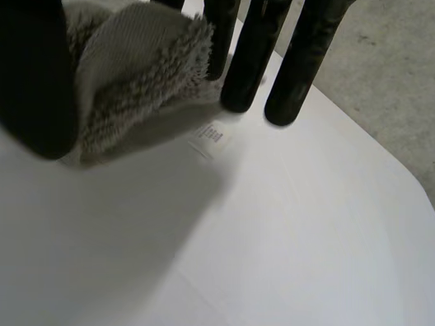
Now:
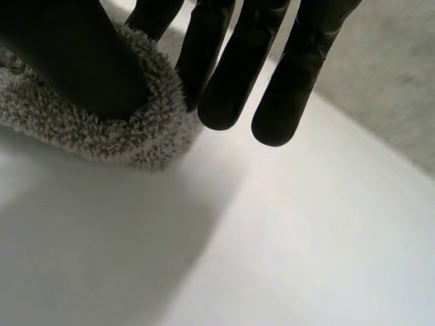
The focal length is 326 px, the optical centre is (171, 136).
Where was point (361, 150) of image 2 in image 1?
[308, 107]
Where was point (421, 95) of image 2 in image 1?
[374, 56]
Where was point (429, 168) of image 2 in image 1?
[376, 132]
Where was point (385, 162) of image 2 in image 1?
[332, 121]
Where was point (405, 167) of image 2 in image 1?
[352, 129]
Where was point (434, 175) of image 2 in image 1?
[380, 139]
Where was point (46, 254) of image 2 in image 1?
out of view
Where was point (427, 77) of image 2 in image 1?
[381, 37]
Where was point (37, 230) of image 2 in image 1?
out of view
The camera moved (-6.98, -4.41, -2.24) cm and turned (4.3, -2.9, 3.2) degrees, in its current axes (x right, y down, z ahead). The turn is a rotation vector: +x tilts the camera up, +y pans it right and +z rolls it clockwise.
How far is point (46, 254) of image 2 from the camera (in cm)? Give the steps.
In image 1: out of view, so can't triangulate
Estimated depth ≈ 21.2 cm
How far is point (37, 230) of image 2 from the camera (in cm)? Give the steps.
In image 1: out of view, so can't triangulate
Estimated depth ≈ 21.8 cm
